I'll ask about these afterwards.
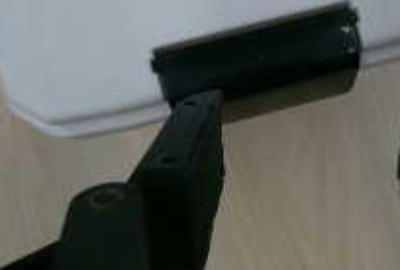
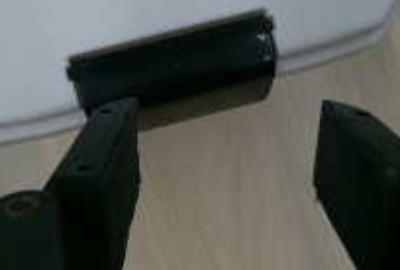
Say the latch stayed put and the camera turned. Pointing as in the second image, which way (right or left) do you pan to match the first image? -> Left
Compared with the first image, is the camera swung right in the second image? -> Yes
